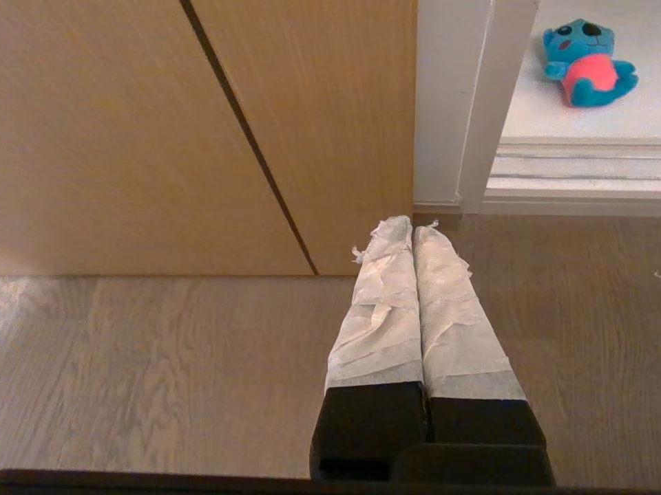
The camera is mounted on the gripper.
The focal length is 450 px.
From the lens, the blue plush is about 73.8cm away.
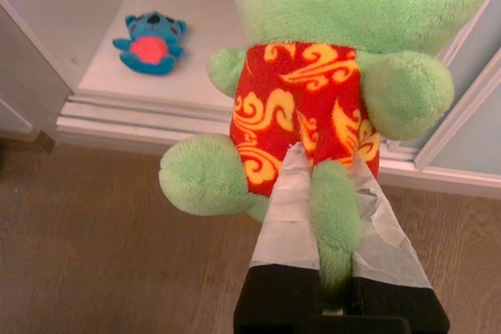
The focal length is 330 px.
From the lens, the green frog plush seen at 337,81 is about 13.0cm away.
